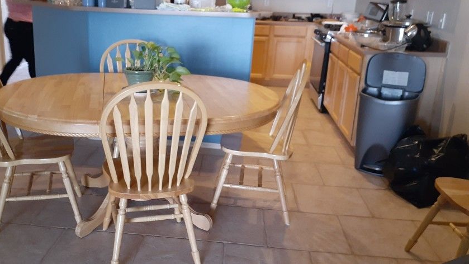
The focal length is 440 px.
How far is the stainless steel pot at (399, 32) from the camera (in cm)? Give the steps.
Edges: (381, 29), (417, 30)
True span ≈ 25.8 cm
Span in the image = √((417 − 381)² + (30 − 29)²) = 36 px
Distance from the camera = focal length × true span / span in the image = 440 × 25.8 / 36 = 315.3 cm
